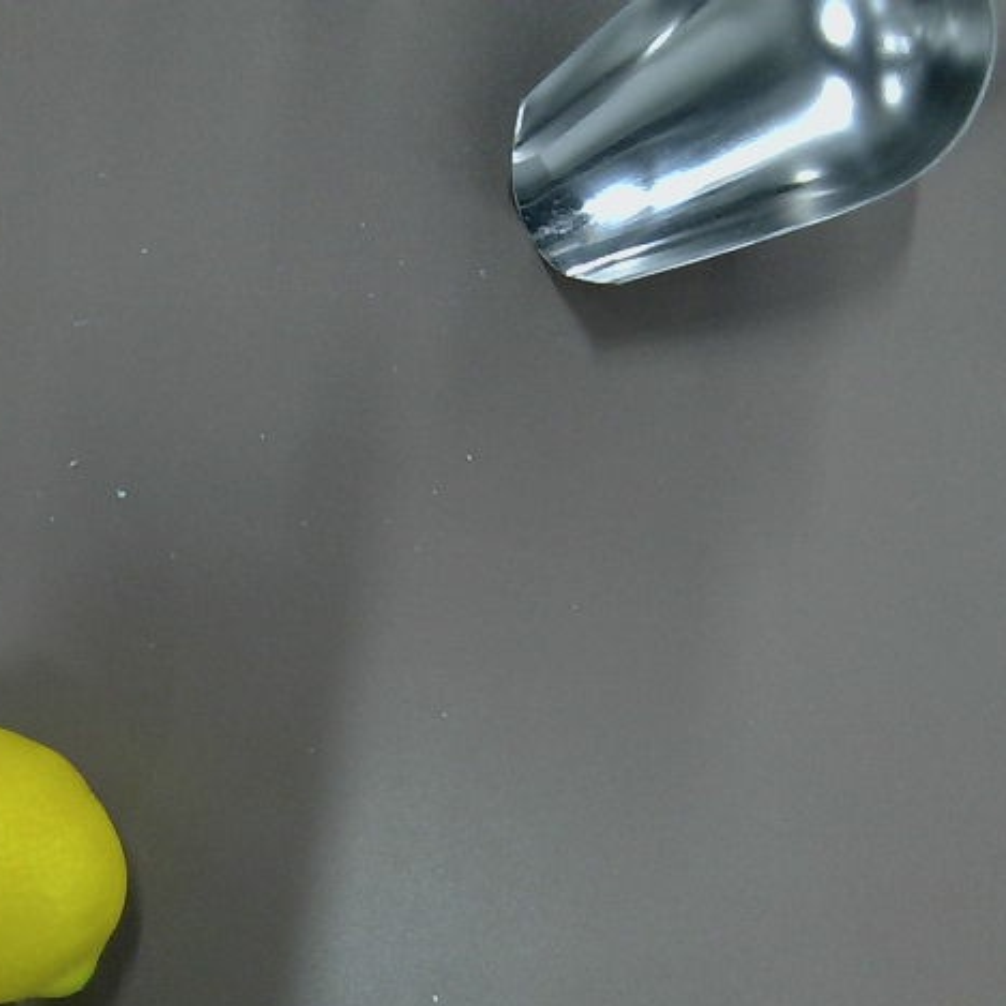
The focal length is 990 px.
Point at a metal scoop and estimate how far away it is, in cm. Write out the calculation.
Pixel: (713, 127)
Endpoints: (515, 141), (953, 141)
Size in the image = 953 - 515 = 438 px
Physical size: about 13.2 cm
Distance from the camera = focal length * physical size / size in the image = 990 * 13.2 / 438 = 29.8 cm
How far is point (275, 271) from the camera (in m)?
0.336
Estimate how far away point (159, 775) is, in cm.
33.2
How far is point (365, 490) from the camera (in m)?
0.333
